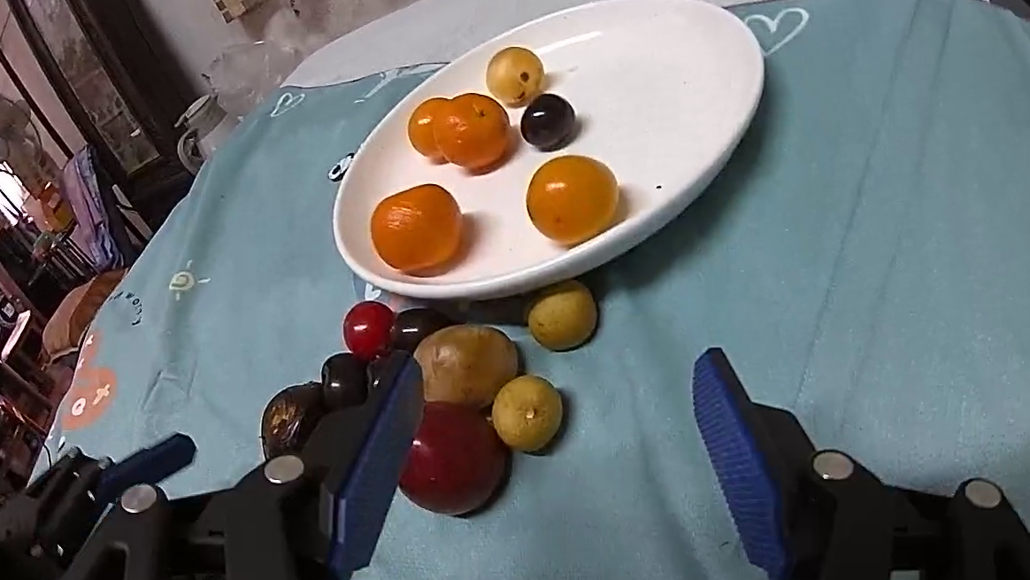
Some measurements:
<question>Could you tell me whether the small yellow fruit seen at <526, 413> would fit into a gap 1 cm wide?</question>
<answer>no</answer>
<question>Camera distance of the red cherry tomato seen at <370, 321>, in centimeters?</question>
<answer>I'd estimate 24 cm.</answer>
